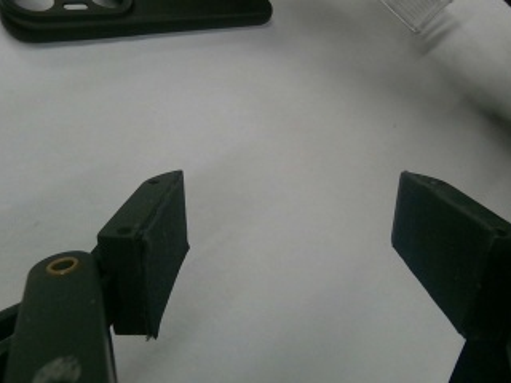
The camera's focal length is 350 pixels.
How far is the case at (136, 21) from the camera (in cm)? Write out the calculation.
Actual size ≈ 15.5 cm
Opposite edges: (2, 21), (267, 21)
Apparent size = 267 - 2 = 265 px
Distance = focal length × actual size / apparent size = 350 × 15.5 / 265 = 20.5 cm
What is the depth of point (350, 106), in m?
0.243
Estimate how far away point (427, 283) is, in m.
0.091
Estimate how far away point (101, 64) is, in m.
0.182
